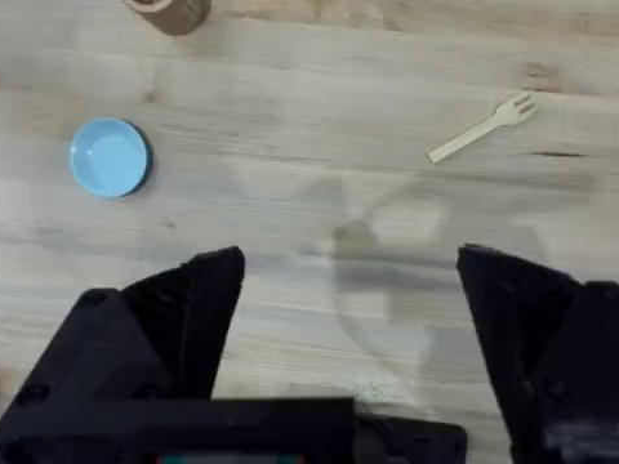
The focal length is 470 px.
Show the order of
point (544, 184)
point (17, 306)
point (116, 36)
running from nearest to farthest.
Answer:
1. point (544, 184)
2. point (116, 36)
3. point (17, 306)

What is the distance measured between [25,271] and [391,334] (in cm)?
38.5

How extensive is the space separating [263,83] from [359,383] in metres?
0.32

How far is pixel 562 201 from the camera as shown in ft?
1.44

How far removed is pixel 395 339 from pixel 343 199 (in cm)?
15.1

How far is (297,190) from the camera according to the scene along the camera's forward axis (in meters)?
0.47

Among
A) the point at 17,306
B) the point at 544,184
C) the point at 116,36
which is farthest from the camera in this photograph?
the point at 17,306

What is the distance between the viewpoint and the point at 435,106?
450mm

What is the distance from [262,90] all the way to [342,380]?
30.3cm

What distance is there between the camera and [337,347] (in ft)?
1.57

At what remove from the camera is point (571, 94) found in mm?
432

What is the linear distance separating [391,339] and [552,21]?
0.35 meters

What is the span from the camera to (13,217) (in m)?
0.51

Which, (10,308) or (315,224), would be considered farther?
(10,308)

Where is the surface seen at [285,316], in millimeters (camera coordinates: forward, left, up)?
(485, 24, -86)

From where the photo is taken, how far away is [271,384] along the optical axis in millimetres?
491

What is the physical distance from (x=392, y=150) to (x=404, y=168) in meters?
0.02

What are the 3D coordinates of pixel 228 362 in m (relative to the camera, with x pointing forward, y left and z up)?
(0.495, 0.082, -0.135)

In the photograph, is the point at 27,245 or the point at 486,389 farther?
the point at 27,245

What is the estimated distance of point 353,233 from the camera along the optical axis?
469 millimetres

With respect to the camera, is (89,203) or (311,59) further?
(89,203)

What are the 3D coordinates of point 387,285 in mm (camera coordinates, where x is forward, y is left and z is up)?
(468, -78, -54)

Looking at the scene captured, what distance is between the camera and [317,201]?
18.58 inches
